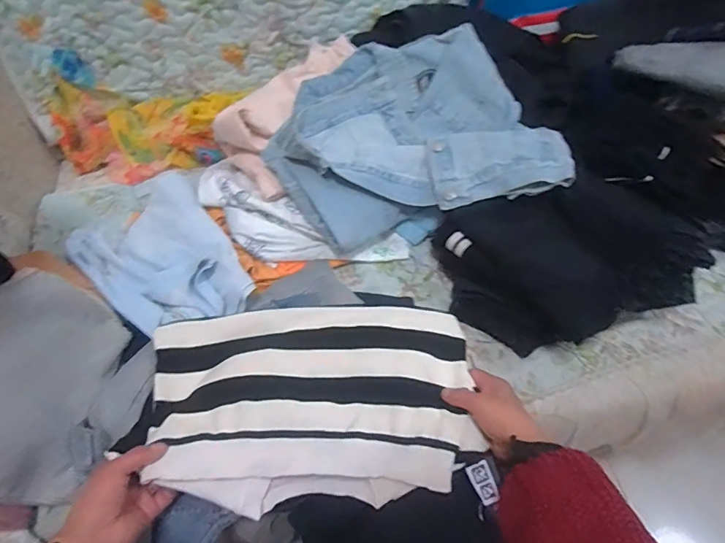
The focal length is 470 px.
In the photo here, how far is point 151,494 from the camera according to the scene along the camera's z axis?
494 millimetres

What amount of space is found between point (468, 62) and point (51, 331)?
661 mm

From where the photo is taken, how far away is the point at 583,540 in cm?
34.0

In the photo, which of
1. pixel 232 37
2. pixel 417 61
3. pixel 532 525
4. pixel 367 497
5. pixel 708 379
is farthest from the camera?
pixel 232 37

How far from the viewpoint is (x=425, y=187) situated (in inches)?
27.15

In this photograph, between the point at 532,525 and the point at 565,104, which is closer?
the point at 532,525

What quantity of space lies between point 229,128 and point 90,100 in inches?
11.23

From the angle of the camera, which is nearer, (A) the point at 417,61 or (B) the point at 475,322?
(B) the point at 475,322

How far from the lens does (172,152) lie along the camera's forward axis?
829 millimetres

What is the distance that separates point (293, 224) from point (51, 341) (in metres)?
0.329

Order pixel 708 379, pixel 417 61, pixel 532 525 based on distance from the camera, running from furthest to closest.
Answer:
pixel 417 61 > pixel 708 379 > pixel 532 525

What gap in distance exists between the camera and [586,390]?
60.0 cm

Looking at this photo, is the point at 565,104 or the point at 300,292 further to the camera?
the point at 565,104

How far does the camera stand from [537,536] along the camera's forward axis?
0.362 meters

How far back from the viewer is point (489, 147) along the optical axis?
2.202 ft

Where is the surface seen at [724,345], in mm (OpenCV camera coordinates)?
(492, 101, 638)

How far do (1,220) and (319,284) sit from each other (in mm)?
421

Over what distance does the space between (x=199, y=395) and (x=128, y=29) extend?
64.6 cm

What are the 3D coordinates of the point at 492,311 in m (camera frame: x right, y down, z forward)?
(0.171, 0.052, 0.614)

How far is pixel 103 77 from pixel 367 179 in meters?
0.536

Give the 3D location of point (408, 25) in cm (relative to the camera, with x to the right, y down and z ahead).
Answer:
(7.8, -41.4, 79.0)

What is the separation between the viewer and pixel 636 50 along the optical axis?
2.342ft

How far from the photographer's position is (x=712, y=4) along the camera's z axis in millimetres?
727
